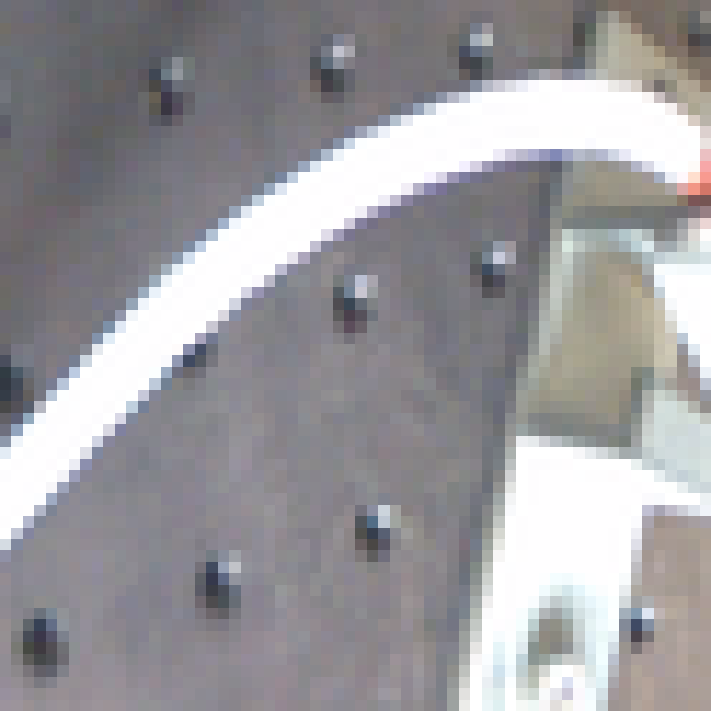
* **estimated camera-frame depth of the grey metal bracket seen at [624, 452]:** 0.163 meters.
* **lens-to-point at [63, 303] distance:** 0.149 meters.
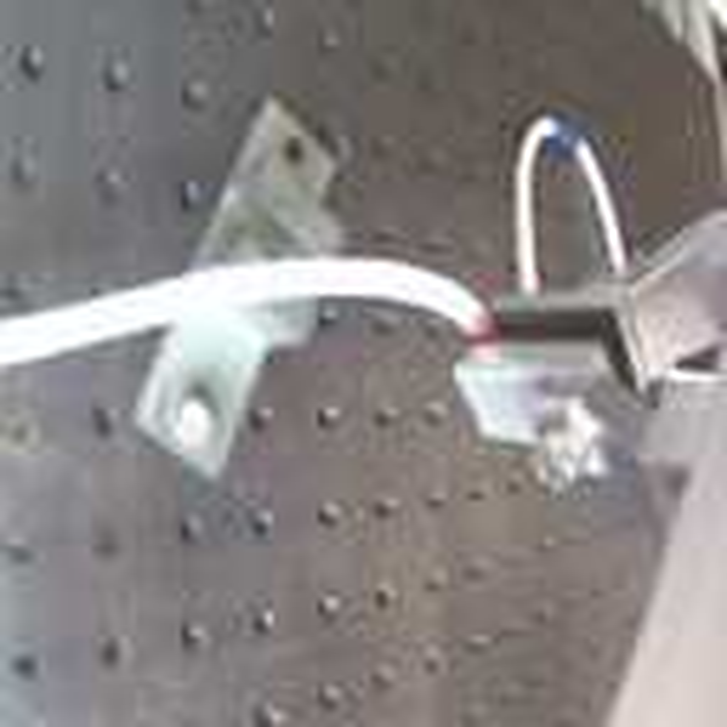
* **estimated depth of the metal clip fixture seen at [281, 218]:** 0.161 meters.
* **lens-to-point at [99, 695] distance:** 0.152 meters.
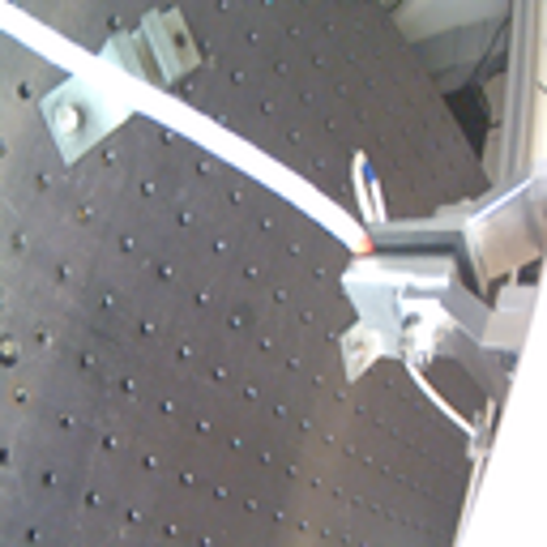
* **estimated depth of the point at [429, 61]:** 0.868 meters.
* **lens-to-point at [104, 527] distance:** 0.222 meters.
